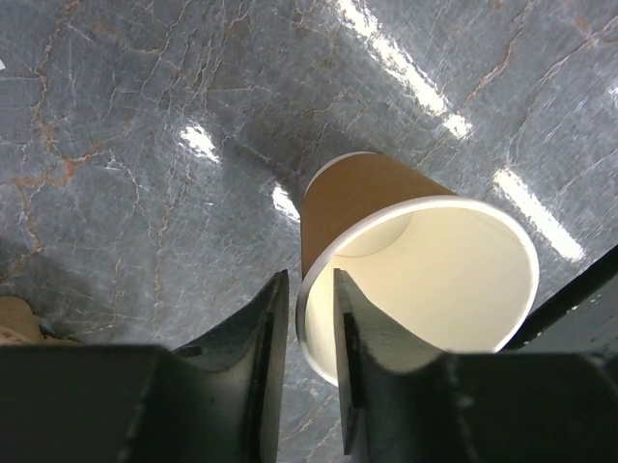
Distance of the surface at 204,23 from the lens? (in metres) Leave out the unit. 0.159
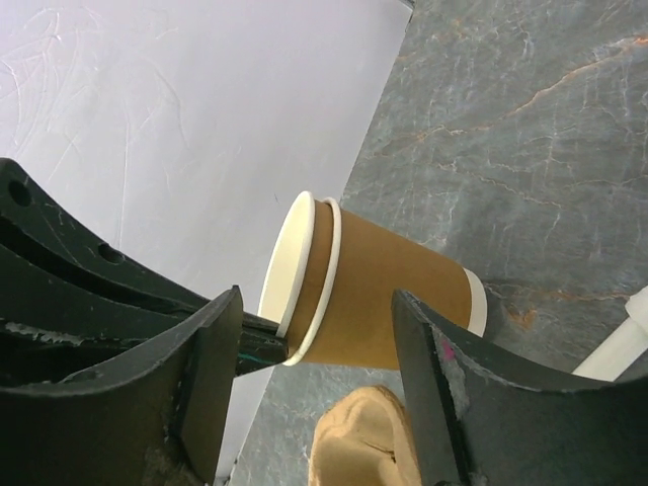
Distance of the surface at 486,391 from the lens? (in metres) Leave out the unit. 0.066
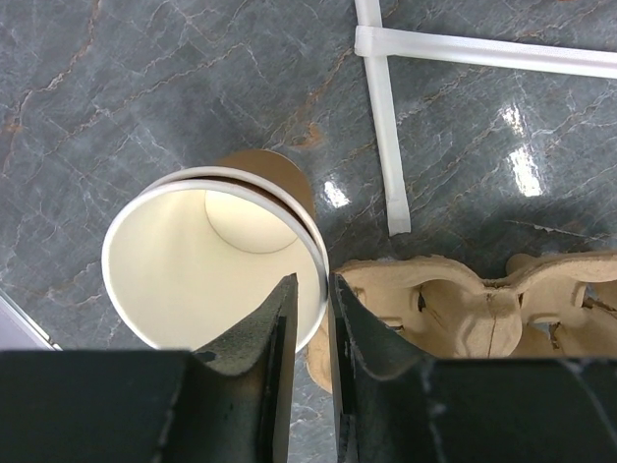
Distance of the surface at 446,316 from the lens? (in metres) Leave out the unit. 0.233
